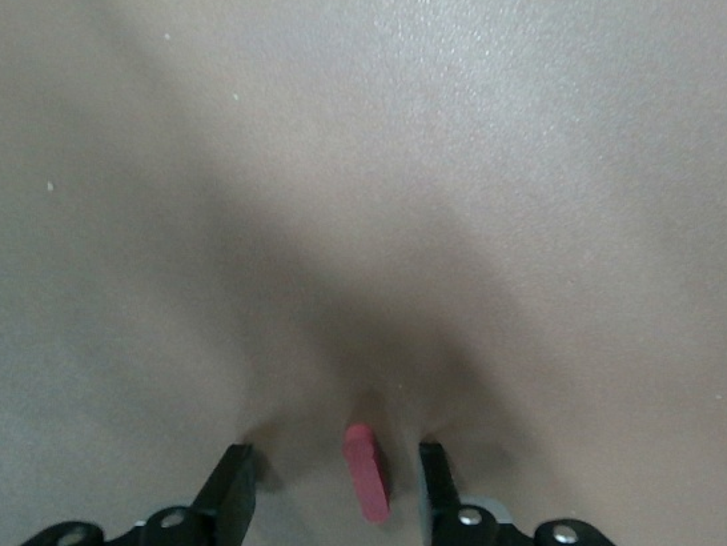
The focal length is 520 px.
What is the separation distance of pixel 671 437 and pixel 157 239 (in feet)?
0.509

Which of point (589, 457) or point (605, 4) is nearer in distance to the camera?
point (605, 4)

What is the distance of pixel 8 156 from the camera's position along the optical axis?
0.140 metres

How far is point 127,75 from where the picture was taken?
0.439ft

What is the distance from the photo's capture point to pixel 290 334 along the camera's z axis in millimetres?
145

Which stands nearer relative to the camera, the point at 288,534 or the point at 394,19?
the point at 394,19

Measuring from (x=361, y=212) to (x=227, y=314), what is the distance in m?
0.048

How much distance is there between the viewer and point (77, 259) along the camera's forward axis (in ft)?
0.475

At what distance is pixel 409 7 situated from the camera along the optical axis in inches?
4.98

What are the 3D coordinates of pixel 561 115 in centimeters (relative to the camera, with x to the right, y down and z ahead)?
(5.0, -4.0, 12.9)

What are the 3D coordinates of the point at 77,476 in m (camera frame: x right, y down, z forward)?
(-0.089, 0.063, 0.159)

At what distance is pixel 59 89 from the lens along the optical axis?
5.34 inches

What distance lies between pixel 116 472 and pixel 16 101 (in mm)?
110

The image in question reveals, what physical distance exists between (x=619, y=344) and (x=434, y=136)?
0.076 meters

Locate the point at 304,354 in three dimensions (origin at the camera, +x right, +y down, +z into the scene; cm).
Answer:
(-1.7, 2.3, 14.6)

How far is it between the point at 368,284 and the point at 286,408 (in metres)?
0.044

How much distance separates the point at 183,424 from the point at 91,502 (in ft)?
0.139

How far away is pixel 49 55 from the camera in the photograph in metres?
0.134

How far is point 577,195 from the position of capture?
0.133 meters

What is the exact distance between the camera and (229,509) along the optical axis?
0.134 meters

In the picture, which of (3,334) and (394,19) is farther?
(3,334)
